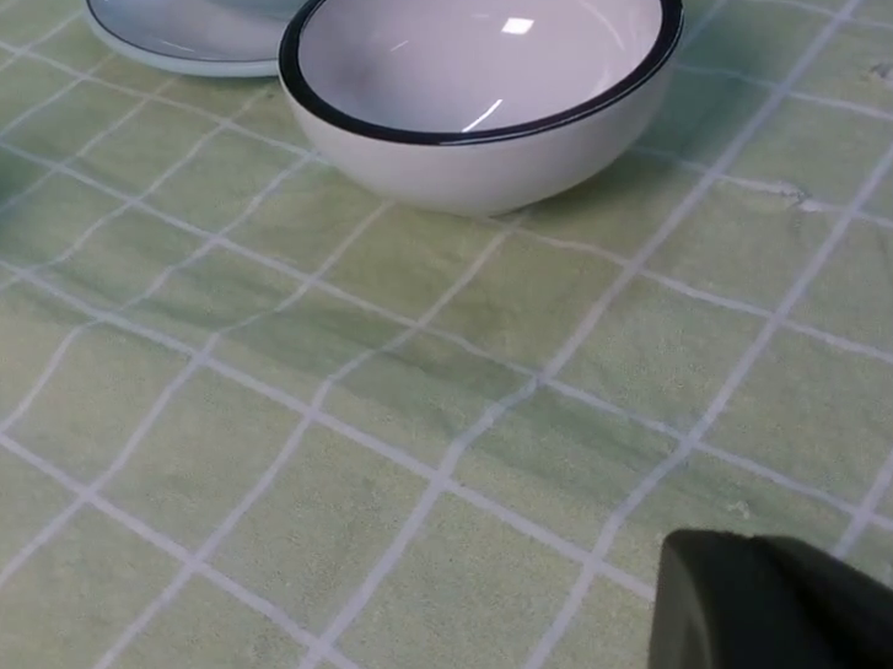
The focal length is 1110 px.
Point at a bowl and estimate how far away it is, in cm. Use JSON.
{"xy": [477, 55], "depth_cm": 35.2}
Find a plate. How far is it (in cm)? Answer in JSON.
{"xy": [188, 37], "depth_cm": 42.7}
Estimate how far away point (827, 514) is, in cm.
24.6
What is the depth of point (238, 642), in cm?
24.8
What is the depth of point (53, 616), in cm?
26.1
